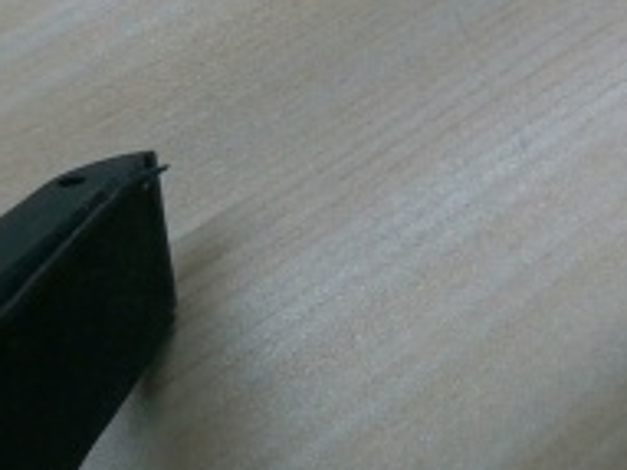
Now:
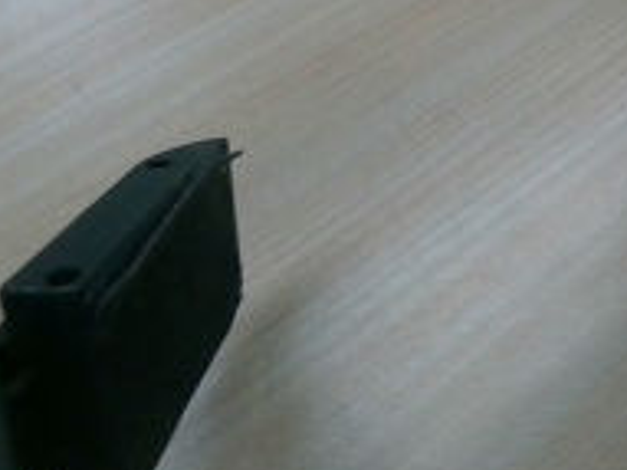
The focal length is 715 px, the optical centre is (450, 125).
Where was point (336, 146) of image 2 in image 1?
[389, 45]
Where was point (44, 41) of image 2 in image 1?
out of view
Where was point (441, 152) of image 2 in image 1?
[507, 58]
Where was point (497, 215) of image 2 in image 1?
[568, 132]
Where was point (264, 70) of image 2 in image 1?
out of view
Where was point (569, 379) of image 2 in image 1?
out of view
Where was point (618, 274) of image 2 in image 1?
out of view
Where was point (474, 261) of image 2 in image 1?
[540, 182]
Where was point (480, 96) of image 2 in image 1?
out of view
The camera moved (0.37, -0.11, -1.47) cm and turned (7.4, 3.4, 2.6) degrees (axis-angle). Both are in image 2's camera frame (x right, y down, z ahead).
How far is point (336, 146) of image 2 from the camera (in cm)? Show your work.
In image 1: (389, 45)
Lens distortion: small
Corrected for the turn = (389, 45) rotated by (-7.4, -3.4, -2.6) degrees = (345, 141)
Shift in x = 345 - 336 = 9 px, too small to triangulate
Depth by eye ≈ 13.2 cm
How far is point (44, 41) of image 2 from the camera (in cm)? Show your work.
In image 1: out of view, so can't triangulate
Depth by eye ≈ 14.4 cm
